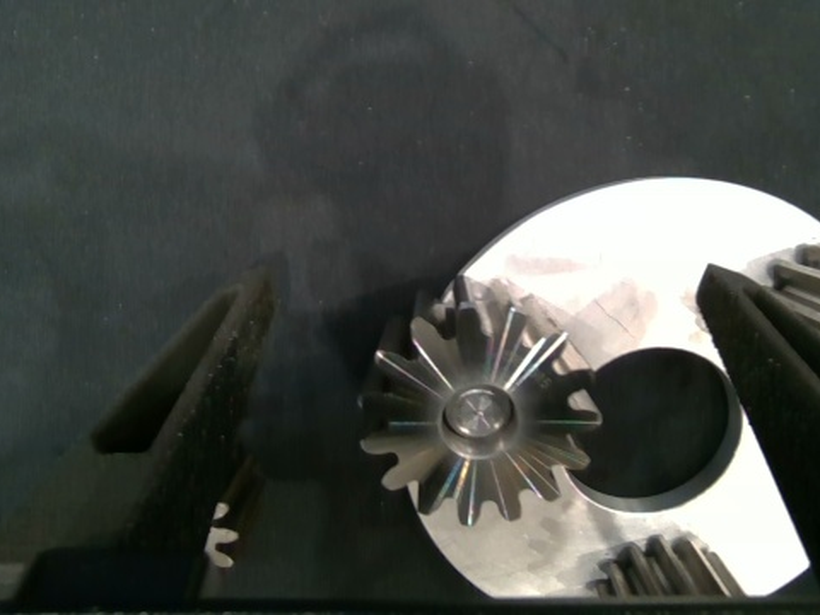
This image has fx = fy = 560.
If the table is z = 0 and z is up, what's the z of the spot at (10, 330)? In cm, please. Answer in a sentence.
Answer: Its height is 0.0 centimeters.
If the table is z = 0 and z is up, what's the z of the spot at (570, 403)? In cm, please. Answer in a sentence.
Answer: Its height is 4.1 centimeters.
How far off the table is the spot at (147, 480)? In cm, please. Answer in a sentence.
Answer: Its height is 8.2 centimeters.
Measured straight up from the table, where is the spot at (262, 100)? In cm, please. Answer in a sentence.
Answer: It's 0.0 centimeters up.
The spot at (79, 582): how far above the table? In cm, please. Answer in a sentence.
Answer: It's 9.5 centimeters up.
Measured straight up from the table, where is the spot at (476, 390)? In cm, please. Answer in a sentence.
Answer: It's 4.1 centimeters up.
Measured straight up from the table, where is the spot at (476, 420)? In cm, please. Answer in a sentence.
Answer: Its height is 3.9 centimeters.
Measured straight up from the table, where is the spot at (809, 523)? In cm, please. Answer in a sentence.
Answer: It's 7.1 centimeters up.
